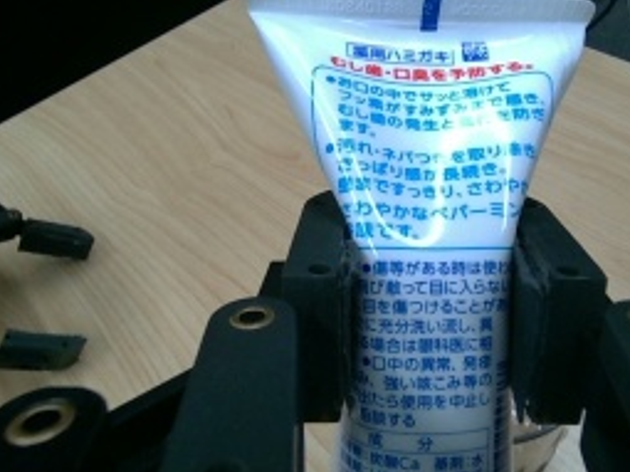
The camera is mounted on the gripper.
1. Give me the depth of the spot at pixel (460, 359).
Estimated at 3.3 inches.
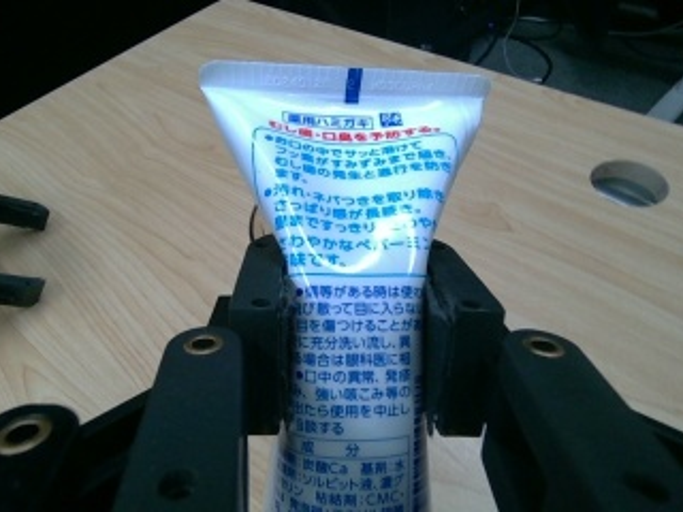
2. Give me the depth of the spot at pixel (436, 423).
Estimated at 3.3 inches.
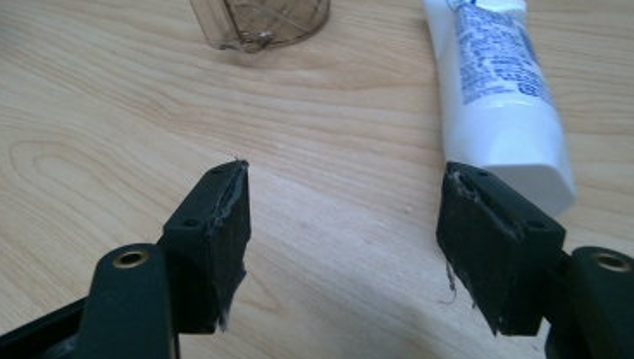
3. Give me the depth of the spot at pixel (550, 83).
Estimated at 7.2 inches.
